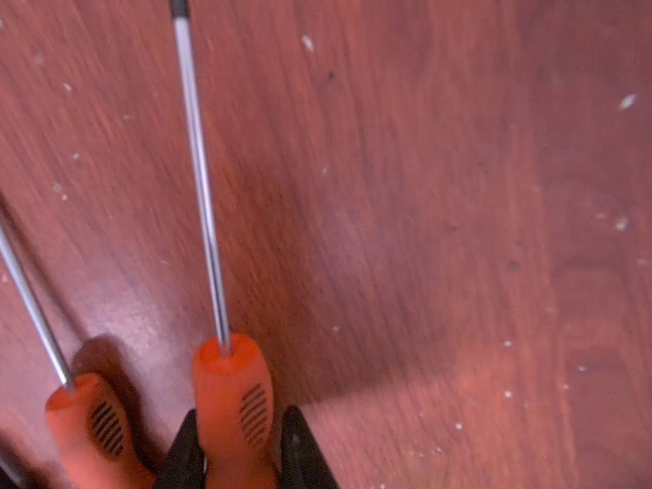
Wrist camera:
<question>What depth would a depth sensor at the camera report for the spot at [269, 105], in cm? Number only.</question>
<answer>7.4</answer>
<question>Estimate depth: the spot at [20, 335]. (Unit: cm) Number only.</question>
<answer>7.7</answer>
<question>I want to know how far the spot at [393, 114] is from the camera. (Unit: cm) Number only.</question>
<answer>8.1</answer>
